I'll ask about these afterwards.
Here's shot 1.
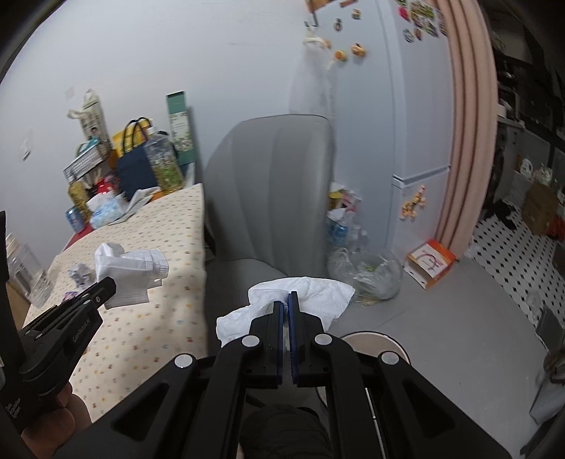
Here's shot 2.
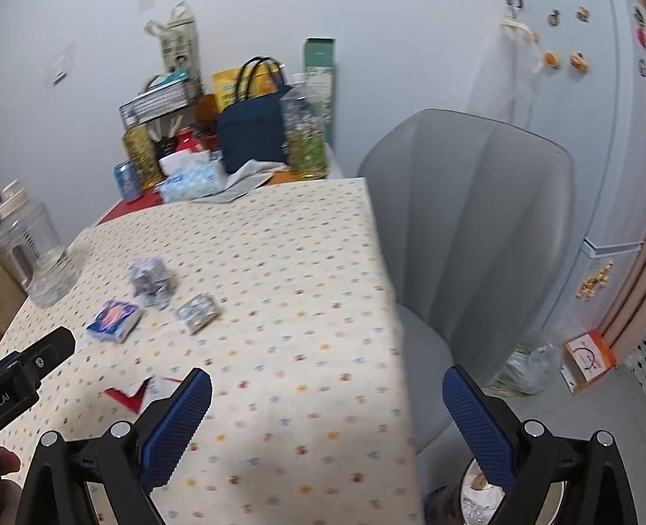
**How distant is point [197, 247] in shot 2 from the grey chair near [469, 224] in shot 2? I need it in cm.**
Approximately 48.5 centimeters.

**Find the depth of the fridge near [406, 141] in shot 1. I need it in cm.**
Roughly 65.2 centimeters from the viewpoint.

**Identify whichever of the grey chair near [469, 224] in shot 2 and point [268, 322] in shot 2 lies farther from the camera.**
That's the grey chair near [469, 224] in shot 2.

